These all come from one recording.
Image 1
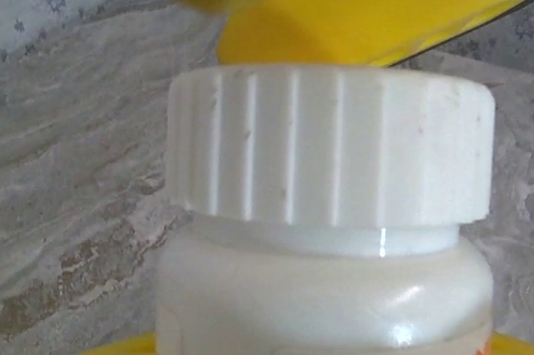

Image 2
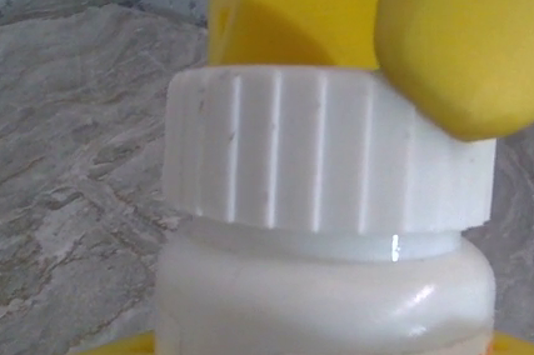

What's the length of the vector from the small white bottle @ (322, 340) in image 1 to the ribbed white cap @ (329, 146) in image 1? 1.8 cm
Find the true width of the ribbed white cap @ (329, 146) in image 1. 1.5 cm
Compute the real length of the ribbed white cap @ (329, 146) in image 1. 3.6 cm
